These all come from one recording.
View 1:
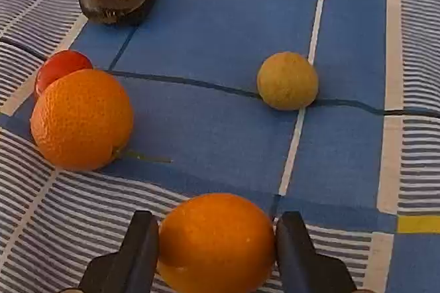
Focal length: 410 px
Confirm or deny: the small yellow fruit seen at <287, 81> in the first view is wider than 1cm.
yep
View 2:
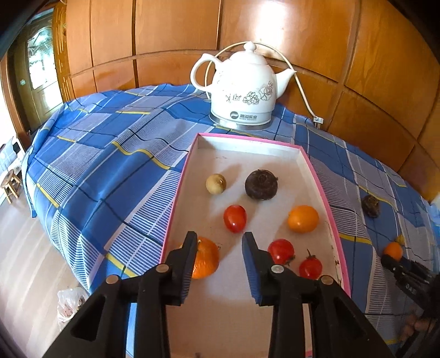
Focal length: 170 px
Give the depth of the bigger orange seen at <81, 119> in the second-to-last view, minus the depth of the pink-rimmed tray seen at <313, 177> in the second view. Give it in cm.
-7.9cm
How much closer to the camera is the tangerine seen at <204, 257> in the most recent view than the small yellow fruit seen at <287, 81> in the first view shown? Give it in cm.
2.5cm
